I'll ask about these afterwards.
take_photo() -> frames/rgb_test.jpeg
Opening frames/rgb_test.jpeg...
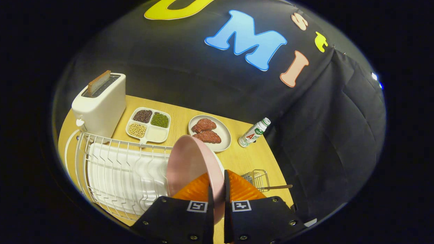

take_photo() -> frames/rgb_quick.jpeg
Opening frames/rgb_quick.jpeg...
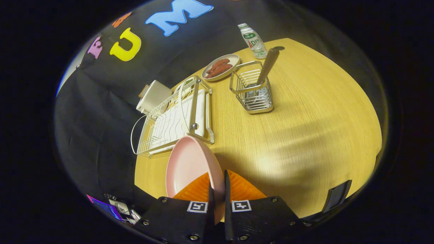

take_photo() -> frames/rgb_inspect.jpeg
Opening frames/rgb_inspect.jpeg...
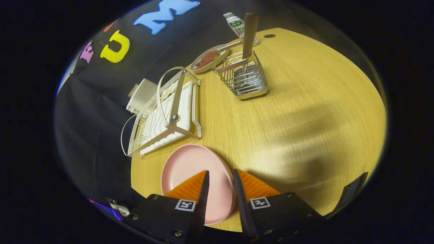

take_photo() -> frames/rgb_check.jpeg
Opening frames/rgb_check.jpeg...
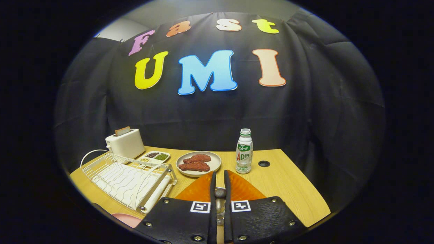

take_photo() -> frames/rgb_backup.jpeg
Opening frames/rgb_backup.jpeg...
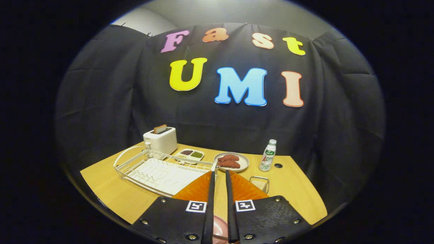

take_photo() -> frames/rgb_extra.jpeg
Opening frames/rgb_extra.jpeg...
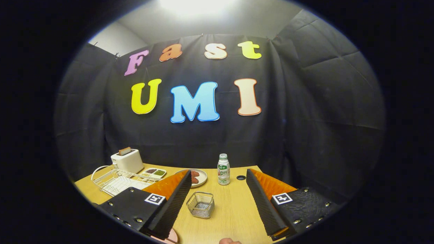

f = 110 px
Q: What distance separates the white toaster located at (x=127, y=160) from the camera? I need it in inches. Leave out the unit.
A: 19.0
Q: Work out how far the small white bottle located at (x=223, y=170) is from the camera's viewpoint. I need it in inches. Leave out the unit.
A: 19.2
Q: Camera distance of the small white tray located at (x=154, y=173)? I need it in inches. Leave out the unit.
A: 22.5
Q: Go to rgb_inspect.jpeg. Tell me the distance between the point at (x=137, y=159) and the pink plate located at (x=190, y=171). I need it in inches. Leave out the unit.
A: 20.9
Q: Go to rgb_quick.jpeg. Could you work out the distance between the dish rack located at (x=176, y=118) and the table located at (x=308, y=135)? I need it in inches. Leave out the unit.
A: 18.3
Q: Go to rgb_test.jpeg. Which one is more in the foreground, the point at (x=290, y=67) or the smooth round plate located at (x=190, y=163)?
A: smooth round plate located at (x=190, y=163)
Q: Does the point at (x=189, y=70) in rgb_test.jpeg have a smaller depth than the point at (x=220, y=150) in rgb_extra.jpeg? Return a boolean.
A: True
